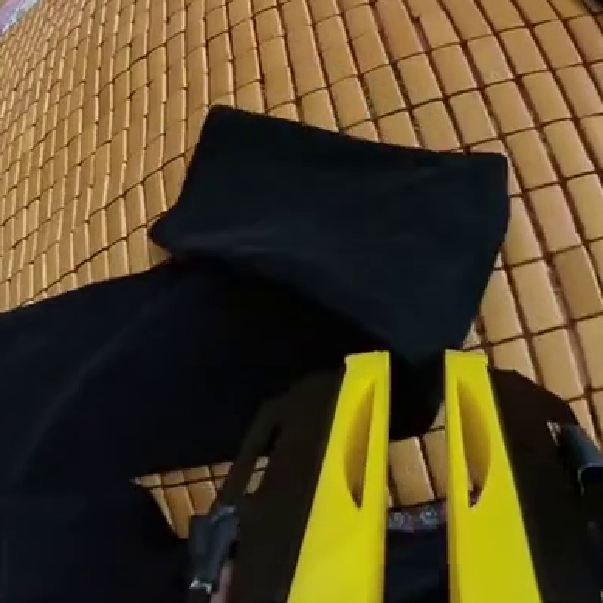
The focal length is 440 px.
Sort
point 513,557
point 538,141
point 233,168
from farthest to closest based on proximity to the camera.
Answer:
point 233,168
point 538,141
point 513,557

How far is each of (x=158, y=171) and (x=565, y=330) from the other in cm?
33.2

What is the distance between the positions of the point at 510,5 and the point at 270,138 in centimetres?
20.1

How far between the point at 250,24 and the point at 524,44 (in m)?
0.24

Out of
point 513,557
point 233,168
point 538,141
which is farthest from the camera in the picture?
point 233,168

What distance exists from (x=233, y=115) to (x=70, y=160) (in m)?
0.23

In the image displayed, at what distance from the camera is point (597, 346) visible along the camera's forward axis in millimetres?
200

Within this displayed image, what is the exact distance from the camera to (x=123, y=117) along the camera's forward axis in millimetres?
411

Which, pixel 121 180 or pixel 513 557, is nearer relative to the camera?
pixel 513 557

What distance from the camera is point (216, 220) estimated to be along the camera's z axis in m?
0.32

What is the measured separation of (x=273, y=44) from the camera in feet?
1.11

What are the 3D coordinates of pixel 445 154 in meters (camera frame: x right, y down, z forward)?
(0.085, -0.093, 0.252)

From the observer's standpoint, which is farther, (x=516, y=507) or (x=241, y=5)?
(x=241, y=5)

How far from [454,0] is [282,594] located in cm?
36.7

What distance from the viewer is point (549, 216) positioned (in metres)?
0.22

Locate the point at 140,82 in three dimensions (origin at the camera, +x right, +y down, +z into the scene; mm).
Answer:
(-171, -220, 412)

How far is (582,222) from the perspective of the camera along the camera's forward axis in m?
0.21

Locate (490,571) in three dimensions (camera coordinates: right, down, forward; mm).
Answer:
(28, 42, 54)

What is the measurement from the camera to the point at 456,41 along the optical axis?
26.7 centimetres

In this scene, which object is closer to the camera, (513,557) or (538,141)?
(513,557)

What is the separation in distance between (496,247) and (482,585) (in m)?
0.21

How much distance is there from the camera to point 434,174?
25.2cm

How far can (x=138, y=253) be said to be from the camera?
1.168ft
